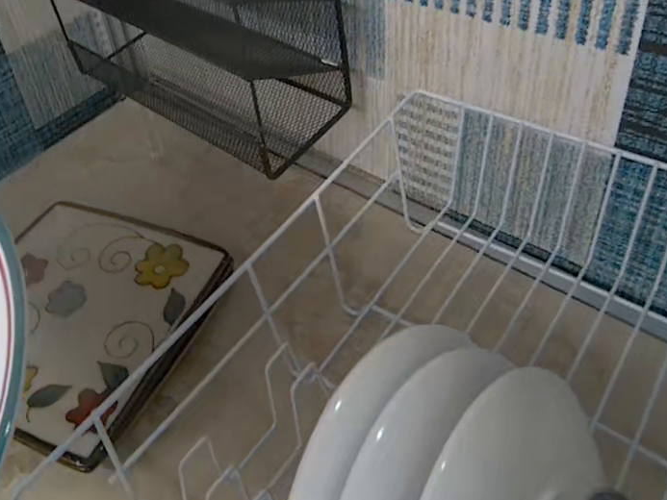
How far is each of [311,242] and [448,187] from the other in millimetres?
147

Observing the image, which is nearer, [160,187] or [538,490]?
[538,490]

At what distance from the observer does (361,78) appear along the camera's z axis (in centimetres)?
66.2

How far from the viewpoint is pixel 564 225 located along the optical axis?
600 mm

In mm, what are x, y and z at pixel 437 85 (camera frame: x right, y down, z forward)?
(95, -146, 609)

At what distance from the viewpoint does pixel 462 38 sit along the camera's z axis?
0.56m

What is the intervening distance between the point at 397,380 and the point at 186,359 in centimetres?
29.0

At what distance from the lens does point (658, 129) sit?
50.8 cm

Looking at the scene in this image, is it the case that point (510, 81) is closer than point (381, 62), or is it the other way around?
point (510, 81)

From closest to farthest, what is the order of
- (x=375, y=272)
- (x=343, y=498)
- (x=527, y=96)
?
(x=343, y=498), (x=527, y=96), (x=375, y=272)

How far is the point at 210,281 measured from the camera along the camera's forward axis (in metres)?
0.57

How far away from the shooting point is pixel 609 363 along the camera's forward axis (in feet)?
1.79

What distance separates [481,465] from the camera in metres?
0.31

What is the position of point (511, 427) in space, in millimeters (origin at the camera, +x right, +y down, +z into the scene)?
(80, 75, 324)

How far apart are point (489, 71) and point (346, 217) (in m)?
0.20

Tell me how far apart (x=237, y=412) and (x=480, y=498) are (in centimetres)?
26.7

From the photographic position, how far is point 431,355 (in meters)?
0.34

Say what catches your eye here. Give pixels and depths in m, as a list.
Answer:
- dish rack (629,164): 0.536 m
